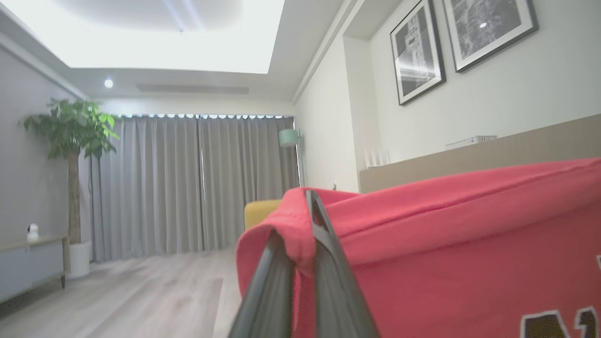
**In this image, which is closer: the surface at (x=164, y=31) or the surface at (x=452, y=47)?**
The surface at (x=452, y=47).

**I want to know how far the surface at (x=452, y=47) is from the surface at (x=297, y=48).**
171 cm.

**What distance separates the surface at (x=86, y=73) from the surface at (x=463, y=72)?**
380 cm.

